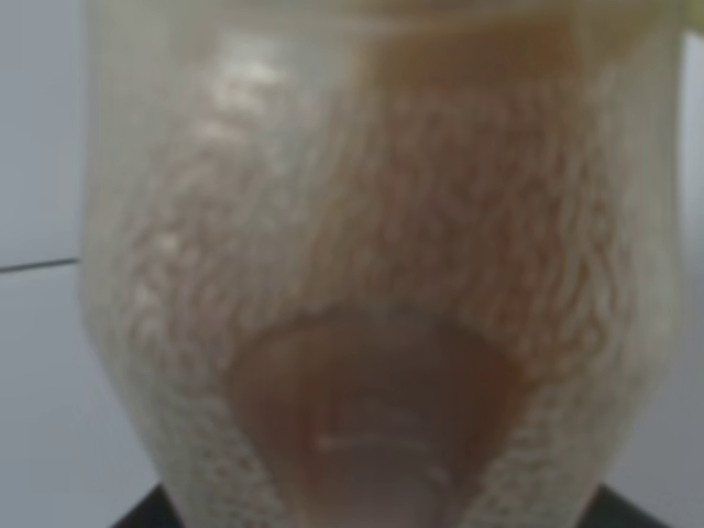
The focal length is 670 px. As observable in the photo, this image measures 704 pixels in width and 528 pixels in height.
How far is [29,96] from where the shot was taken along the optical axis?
0.282 metres

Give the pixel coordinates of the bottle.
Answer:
(374,331)

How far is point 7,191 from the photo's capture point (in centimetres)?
29.4
